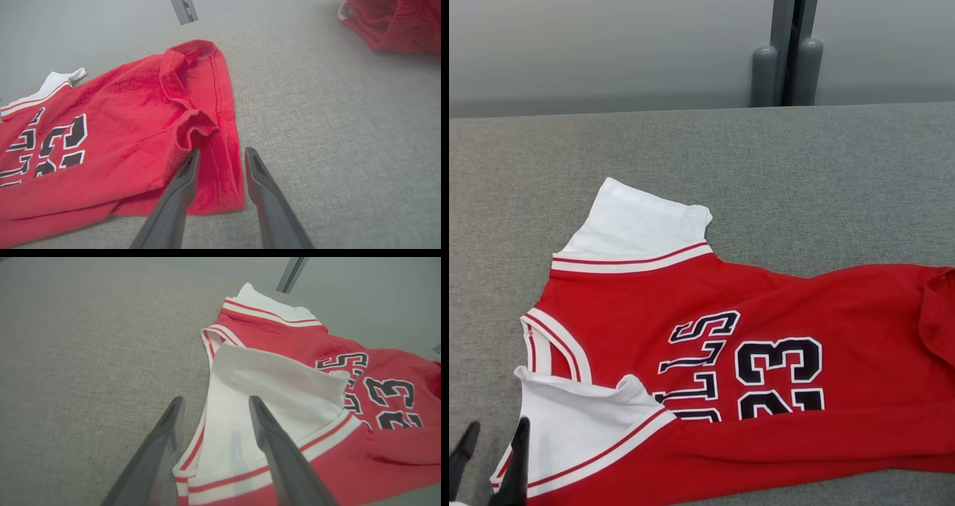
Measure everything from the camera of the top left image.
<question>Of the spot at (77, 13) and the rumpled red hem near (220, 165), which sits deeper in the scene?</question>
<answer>spot at (77, 13)</answer>
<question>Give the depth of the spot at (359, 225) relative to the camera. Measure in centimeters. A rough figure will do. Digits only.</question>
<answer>9</answer>
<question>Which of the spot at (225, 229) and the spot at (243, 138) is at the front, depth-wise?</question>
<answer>spot at (225, 229)</answer>
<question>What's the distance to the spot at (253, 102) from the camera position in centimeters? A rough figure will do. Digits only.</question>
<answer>16</answer>
